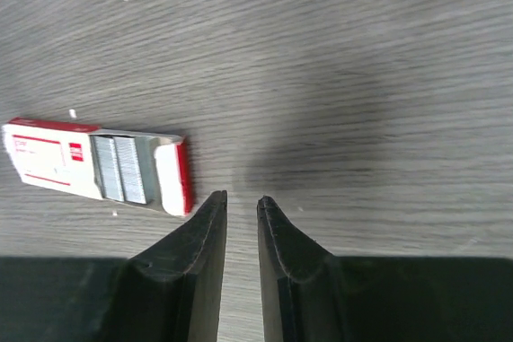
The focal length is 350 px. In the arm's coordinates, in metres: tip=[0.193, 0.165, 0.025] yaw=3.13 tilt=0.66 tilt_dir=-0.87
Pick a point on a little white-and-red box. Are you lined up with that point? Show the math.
Little white-and-red box: pixel (51, 153)
Where the gripper would land if lowered vertically: (253, 190)
Offset right in the picture ≈ -0.115 m
Offset up in the picture ≈ 0.003 m
Picture right, in the arm's axes = (cos(yaw), sin(yaw)) = (cos(3.13), sin(3.13)) = (-1.000, 0.012)
Picture up, in the arm's axes = (-sin(yaw), cos(yaw)) = (-0.012, -1.000)
Move = offset right · picture right + offset up · picture up = -0.115 · (-1.000, 0.012) + 0.003 · (-0.012, -1.000) = (0.115, -0.004) m
Target = tip + move = (0.193, 0.165) + (0.115, -0.004) = (0.308, 0.161) m
Length of the move = √(0.115² + (-0.004)²) = 0.115 m
Lined up (within 0.02 m)? 0.115 ≥ 0.02, so no
